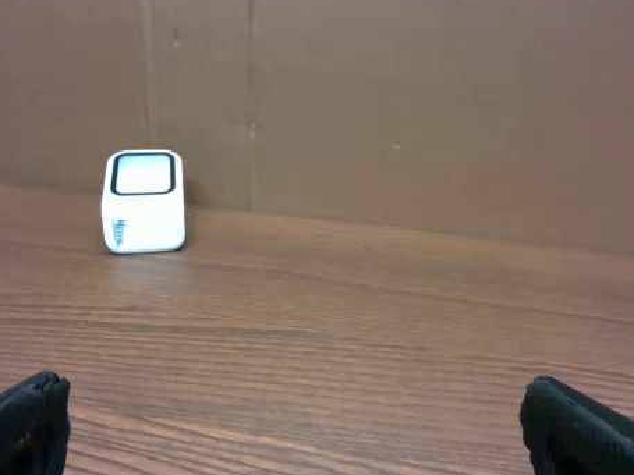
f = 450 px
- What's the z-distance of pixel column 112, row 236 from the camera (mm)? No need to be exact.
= 498
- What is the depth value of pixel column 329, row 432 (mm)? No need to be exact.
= 311
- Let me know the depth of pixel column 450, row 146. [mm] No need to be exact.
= 576
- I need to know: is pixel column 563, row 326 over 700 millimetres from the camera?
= nope
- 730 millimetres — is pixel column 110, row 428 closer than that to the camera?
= yep
